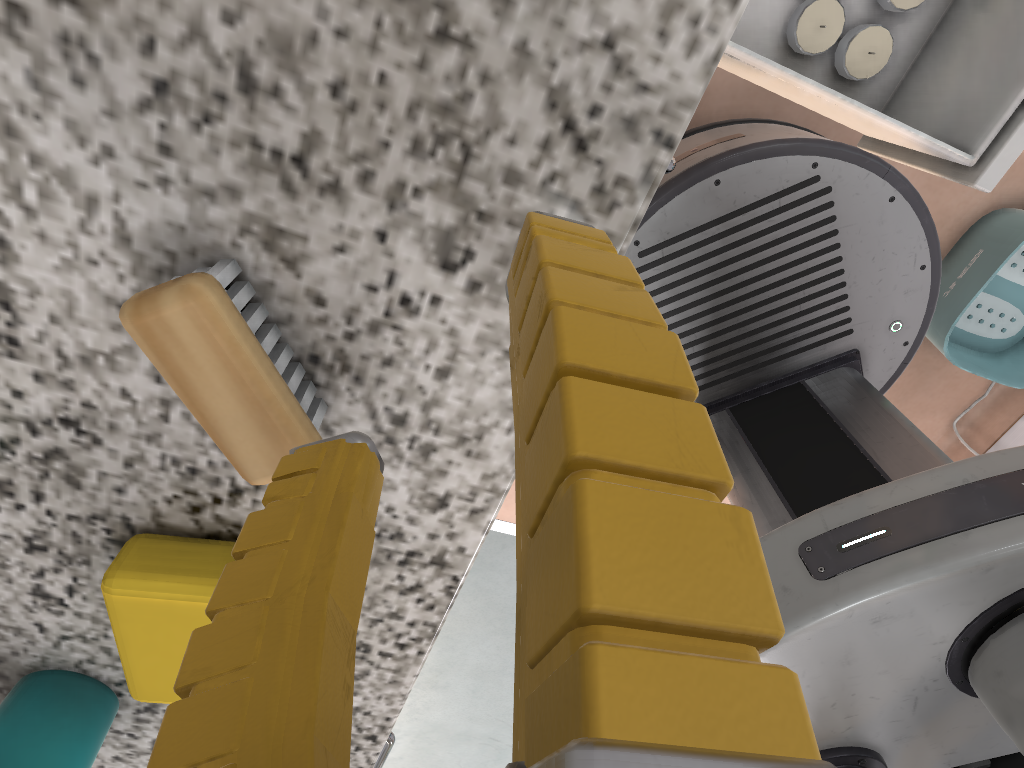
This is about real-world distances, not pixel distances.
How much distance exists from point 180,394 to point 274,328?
0.139 feet

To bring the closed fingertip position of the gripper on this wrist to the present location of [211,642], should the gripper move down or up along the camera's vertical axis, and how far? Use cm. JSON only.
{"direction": "down", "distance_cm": 3.2}

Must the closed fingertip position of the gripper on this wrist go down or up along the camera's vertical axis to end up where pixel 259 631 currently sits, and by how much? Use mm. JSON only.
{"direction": "down", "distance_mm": 30}

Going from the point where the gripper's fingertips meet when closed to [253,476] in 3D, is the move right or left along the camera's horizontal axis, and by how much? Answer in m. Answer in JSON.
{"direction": "left", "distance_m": 0.097}

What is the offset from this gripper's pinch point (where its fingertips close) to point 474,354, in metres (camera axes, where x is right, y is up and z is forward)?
(-0.013, 0.023, 0.104)

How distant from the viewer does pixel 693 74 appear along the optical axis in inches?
7.56

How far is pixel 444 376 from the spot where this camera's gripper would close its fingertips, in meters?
0.113

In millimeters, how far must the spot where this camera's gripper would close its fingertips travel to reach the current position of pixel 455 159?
110

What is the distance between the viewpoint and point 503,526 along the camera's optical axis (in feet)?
4.801

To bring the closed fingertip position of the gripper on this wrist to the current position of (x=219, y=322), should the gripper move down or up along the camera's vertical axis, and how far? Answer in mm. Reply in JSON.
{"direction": "up", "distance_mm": 31}

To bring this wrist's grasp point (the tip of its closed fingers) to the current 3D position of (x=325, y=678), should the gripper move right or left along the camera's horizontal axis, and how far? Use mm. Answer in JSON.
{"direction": "left", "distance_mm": 26}

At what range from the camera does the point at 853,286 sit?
883 mm

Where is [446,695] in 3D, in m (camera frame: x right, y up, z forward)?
(-0.208, -0.989, 1.851)

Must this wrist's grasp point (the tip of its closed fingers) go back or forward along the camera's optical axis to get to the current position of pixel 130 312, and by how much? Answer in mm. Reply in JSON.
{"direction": "forward", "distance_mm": 48}

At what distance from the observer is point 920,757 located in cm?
48.8

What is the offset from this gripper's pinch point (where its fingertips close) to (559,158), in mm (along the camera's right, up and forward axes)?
(20, 90, 64)

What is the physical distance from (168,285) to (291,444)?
0.069 meters

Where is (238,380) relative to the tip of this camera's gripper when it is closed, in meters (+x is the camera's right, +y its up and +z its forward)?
(-0.092, 0.012, 0.062)

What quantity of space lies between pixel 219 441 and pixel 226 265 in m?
0.065

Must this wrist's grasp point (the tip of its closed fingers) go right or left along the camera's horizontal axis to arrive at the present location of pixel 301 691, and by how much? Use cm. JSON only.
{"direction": "left", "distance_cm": 2.8}
